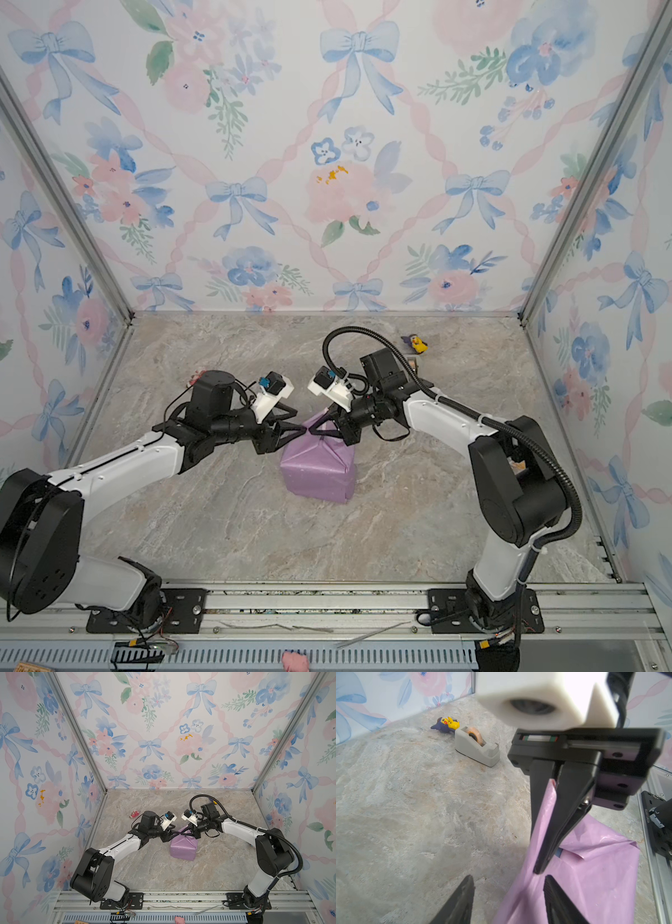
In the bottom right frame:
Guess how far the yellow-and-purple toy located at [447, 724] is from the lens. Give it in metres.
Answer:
0.41 metres
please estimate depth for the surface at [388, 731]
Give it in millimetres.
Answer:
395 millimetres
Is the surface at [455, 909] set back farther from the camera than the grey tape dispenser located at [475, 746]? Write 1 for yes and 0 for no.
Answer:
0
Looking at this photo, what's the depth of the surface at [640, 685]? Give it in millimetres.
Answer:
441 millimetres
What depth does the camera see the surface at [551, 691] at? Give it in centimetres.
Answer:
5 centimetres
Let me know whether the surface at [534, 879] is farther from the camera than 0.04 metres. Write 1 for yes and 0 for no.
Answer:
1
